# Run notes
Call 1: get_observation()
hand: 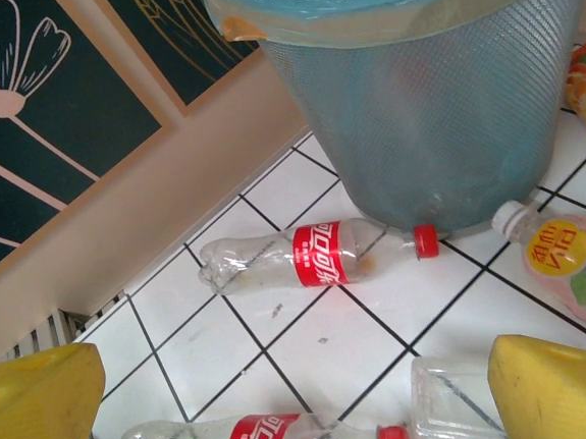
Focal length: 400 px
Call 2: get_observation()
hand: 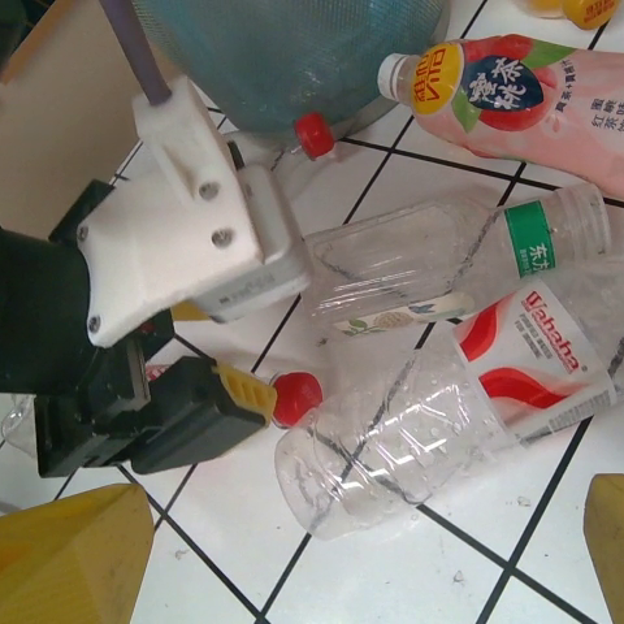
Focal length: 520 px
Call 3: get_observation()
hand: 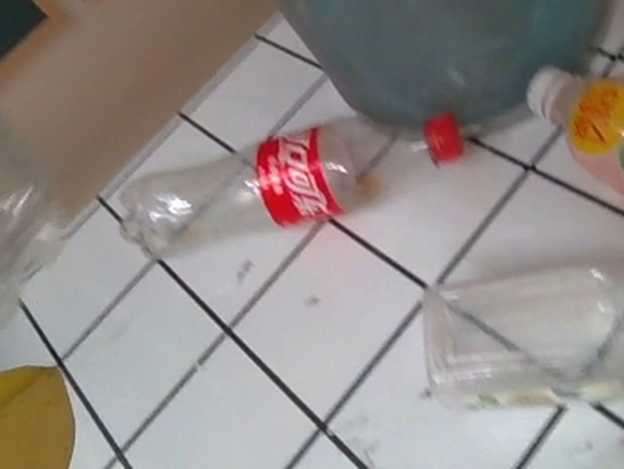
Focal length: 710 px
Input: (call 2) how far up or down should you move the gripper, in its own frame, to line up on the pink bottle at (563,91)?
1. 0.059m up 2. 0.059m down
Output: 1
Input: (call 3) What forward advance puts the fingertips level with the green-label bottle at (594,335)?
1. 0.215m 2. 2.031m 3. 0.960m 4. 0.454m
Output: 1
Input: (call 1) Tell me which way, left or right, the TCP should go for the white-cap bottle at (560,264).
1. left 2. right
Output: 2
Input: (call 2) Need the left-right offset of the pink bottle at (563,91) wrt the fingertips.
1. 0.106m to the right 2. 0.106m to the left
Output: 1
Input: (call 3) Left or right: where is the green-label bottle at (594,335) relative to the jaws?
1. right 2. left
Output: 1
